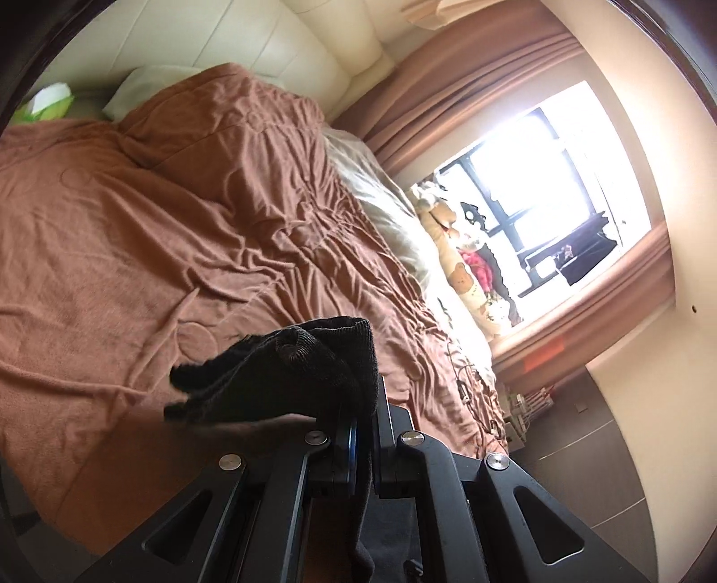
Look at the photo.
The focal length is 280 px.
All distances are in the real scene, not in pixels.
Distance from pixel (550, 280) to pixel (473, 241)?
1.39 meters.
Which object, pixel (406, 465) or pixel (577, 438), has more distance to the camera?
Pixel (577, 438).
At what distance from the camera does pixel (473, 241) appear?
1.64 meters.
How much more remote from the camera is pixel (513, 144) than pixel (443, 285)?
0.41 meters.
